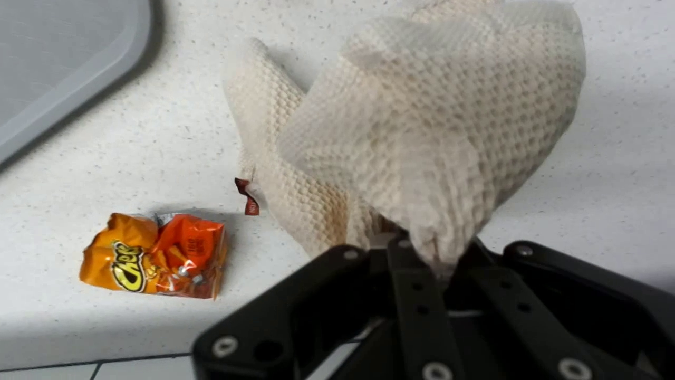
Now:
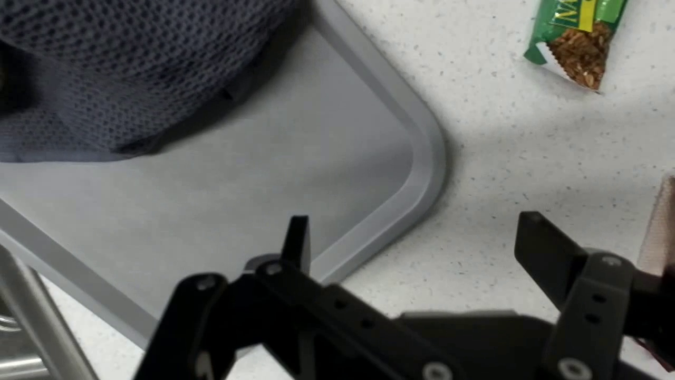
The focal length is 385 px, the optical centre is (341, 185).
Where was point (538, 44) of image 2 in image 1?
out of view
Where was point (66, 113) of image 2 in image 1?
out of view
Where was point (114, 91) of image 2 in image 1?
out of view
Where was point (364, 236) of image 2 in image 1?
[77, 82]
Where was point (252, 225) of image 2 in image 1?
out of view
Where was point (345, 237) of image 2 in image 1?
[62, 82]
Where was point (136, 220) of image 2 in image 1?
out of view
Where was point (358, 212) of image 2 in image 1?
[74, 57]
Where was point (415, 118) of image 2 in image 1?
out of view
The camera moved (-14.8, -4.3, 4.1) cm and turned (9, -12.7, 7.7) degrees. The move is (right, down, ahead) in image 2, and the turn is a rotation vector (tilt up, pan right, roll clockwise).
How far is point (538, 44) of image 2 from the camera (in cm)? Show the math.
In image 1: out of view, so can't triangulate
Estimated depth: about 22.0 cm
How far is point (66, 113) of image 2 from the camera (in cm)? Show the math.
In image 1: out of view, so can't triangulate
Estimated depth: about 24.2 cm
